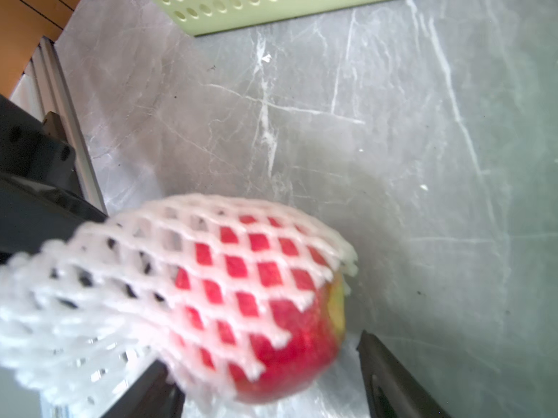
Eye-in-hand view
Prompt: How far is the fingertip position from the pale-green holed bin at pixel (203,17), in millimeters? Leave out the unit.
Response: 223

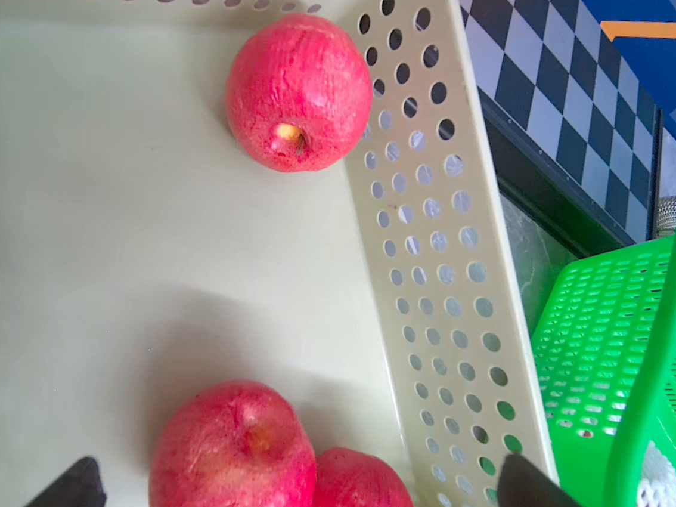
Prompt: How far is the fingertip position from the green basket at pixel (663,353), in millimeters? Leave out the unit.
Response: 203

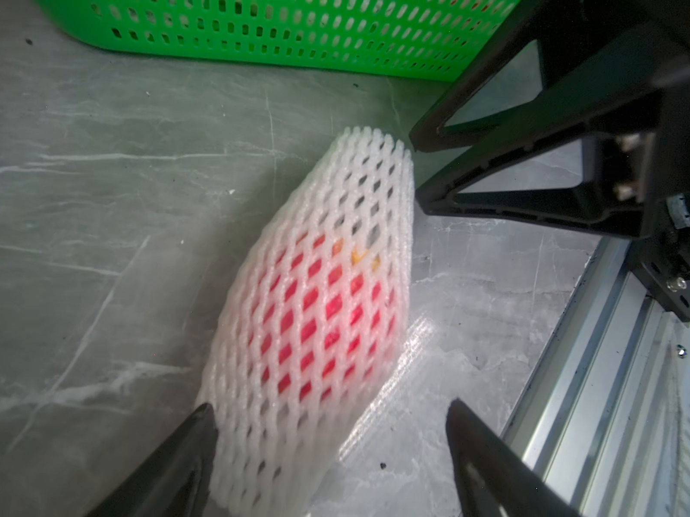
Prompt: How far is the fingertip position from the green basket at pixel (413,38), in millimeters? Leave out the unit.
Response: 209

